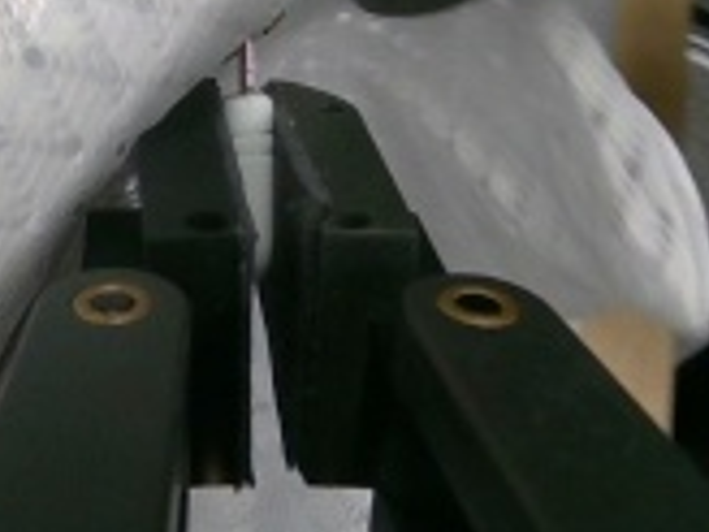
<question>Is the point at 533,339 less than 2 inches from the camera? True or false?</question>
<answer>False</answer>
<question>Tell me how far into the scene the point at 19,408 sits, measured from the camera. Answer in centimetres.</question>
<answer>6.3 centimetres</answer>
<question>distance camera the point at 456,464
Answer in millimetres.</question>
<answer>69 millimetres</answer>
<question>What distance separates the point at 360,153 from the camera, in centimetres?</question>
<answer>9.7 centimetres</answer>
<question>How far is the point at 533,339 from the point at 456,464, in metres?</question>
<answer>0.013 metres</answer>
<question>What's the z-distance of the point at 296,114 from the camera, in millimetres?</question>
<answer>104 millimetres</answer>
